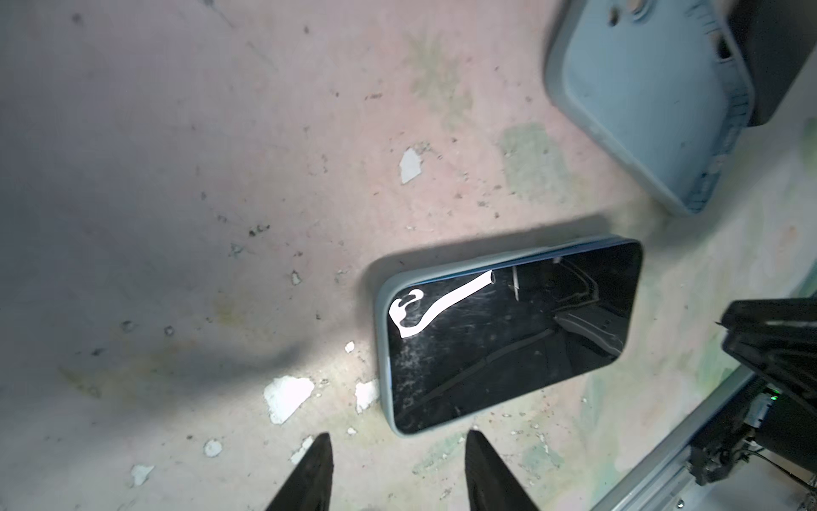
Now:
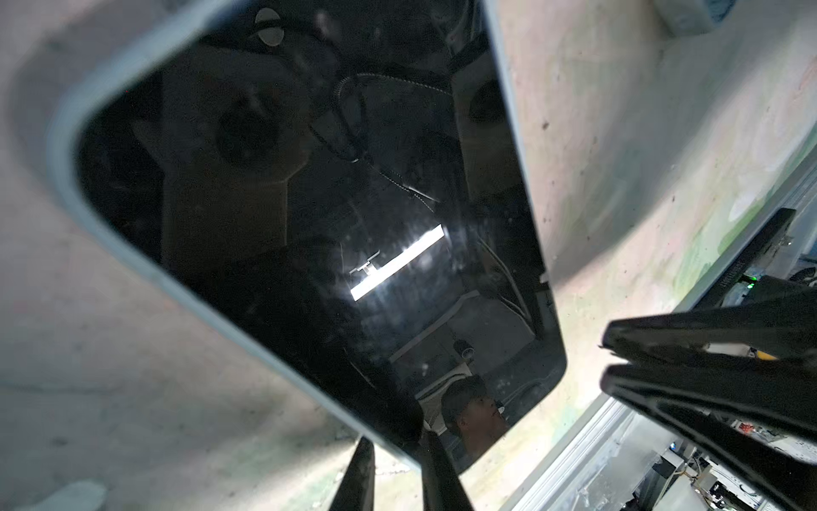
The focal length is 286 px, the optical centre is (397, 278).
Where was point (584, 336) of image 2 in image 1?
[622, 398]
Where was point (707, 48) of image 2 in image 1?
[695, 221]
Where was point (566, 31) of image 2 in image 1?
[611, 211]
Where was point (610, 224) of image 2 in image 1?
[639, 315]
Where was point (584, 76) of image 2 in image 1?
[621, 230]
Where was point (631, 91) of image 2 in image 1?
[648, 239]
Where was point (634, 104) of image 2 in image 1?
[651, 246]
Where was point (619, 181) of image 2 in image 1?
[644, 287]
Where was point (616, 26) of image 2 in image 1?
[637, 210]
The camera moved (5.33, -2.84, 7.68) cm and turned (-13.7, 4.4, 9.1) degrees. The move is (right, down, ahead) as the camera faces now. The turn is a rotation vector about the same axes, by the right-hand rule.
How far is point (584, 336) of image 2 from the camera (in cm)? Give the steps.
Same point in image 1: (622, 398)
Lens distortion: small, but non-square pixels can throw off triangulation
Estimated depth ≈ 16.4 cm
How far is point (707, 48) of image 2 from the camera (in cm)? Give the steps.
Same point in image 1: (695, 221)
Lens distortion: small, but non-square pixels can throw off triangulation
Estimated depth ≈ 11.5 cm
